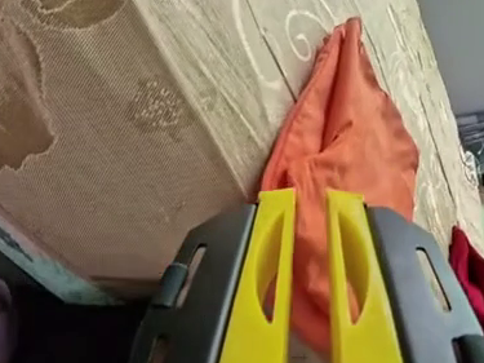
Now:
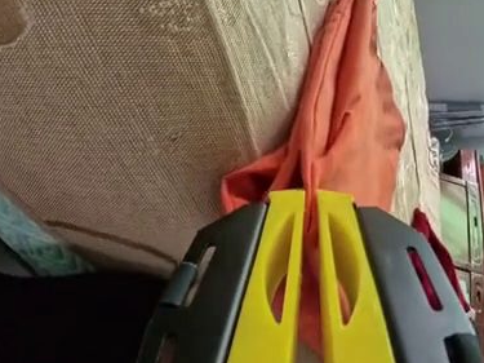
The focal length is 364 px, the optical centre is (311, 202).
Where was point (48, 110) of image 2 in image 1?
[81, 196]
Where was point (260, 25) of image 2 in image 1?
[236, 102]
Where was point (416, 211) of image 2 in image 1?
[454, 228]
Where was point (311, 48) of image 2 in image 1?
[296, 100]
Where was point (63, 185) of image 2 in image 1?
[101, 249]
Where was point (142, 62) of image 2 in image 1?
[144, 153]
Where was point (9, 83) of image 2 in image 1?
[49, 179]
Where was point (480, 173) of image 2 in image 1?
out of view
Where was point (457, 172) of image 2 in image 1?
out of view
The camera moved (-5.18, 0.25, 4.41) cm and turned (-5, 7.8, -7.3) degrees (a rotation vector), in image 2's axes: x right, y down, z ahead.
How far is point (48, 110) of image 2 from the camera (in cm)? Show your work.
In image 1: (81, 196)
Lens distortion: too large to triangulate
Estimated depth: about 16.2 cm
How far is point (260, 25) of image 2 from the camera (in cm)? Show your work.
In image 1: (236, 102)
Lens distortion: too large to triangulate
Estimated depth: about 22.3 cm
